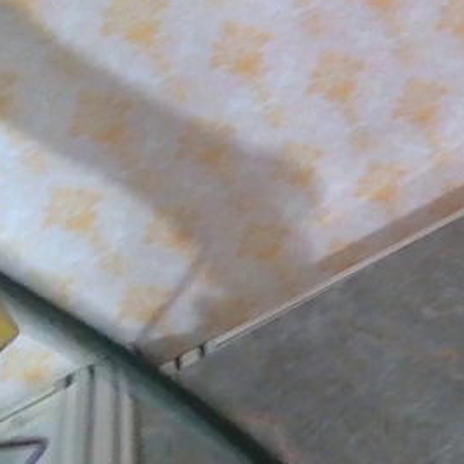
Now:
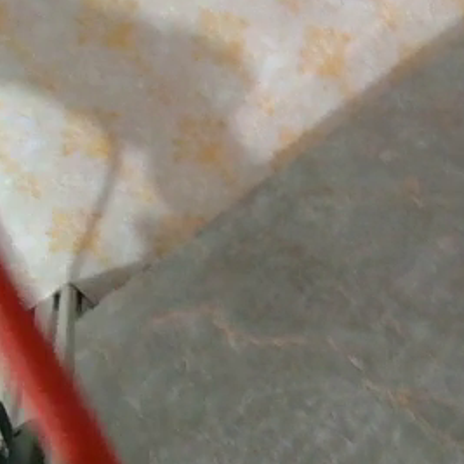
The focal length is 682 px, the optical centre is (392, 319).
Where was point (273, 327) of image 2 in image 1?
[328, 461]
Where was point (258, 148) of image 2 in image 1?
[310, 252]
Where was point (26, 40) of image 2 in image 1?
[135, 151]
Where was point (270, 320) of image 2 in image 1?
[324, 452]
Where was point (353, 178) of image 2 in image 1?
[399, 325]
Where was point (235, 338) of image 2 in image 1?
[294, 460]
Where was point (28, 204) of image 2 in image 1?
[108, 278]
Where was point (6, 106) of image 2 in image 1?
[106, 201]
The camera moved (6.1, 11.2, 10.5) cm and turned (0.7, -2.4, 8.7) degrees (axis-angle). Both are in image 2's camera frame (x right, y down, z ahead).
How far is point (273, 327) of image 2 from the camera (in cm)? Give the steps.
Match in image 1: (328, 461)
Lens distortion: small
Corrected for the turn = (328, 461) rotated by (-0.7, 2.4, -8.7) degrees = (379, 475)
Shift in y = 475 - 327 = 148 px
Pixels from centre = 475 - 319 = 156 px
Depth = (focal length * move down - pixels from centre * move ahead) / shift = (682 * 11.2 - 156 * 10.5) / 148 = (7638.4 - 1638) / 148 = 6000.4 / 148 = 40.5 cm
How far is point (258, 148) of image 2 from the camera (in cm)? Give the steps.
Match in image 1: (310, 252)
Lens distortion: small
Corrected for the turn = (310, 252) rotated by (-0.7, 2.4, -8.7) degrees = (330, 272)
Shift in y = 272 - 148 = 124 px
Pixels from centre = 272 - 319 = -47 px
Depth = (focal length * move down - pixels from centre * move ahead) / shift = (682 * 11.2 - (-47) * 10.5) / 124 = (7638.4 - (-493.5)) / 124 = 8131.9 / 124 = 65.6 cm
